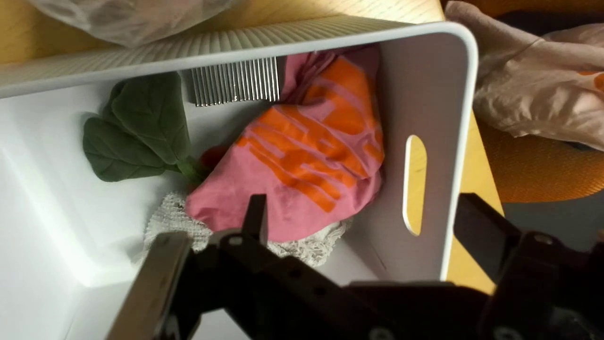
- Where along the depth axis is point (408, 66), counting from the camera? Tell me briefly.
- In camera coordinates, point (408, 66) has a depth of 26.5 centimetres.
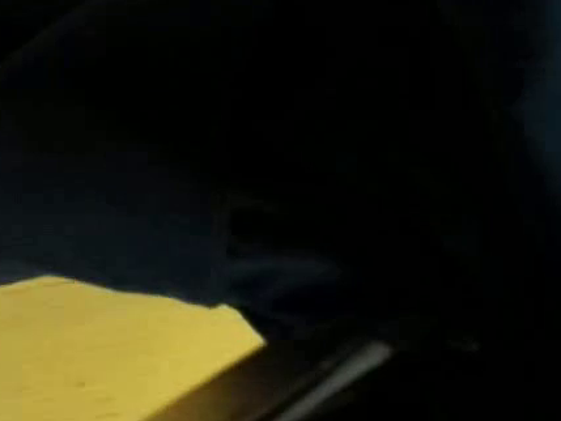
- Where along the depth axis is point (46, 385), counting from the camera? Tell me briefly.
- In camera coordinates, point (46, 385) has a depth of 60.7 centimetres.
